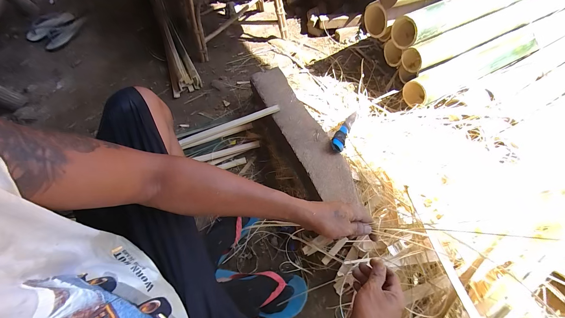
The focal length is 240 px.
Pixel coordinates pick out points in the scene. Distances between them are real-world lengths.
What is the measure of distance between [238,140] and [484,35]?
0.972m

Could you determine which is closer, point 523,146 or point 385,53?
point 523,146

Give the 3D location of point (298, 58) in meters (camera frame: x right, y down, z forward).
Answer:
(0.073, -0.450, 1.062)

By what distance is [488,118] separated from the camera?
2.478 ft

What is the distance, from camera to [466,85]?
823 mm

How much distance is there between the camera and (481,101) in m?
0.793

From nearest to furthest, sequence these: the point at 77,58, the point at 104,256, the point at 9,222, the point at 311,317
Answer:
1. the point at 9,222
2. the point at 104,256
3. the point at 311,317
4. the point at 77,58

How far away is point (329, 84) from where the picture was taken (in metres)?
0.963

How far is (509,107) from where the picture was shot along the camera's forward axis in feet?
2.570

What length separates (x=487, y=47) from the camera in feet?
2.779

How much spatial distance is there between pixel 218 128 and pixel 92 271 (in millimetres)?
546

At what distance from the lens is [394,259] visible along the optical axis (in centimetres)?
52.9

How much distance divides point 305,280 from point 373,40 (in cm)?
108.3

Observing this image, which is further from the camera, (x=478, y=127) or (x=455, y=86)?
(x=455, y=86)

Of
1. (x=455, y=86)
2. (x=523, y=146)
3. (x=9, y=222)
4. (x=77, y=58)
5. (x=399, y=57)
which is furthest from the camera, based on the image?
(x=77, y=58)

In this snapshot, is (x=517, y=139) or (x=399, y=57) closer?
(x=517, y=139)

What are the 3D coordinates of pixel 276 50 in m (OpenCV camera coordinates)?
(-0.027, -0.505, 1.110)

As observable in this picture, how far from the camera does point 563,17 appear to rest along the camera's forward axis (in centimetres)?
101.6

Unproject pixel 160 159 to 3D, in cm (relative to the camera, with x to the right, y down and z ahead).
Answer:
(-16.3, 0.1, 31.7)

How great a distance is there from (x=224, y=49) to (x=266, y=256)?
0.954 m

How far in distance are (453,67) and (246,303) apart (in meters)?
0.974

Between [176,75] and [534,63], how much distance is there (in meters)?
1.395

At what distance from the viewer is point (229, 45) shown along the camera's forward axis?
1.183m
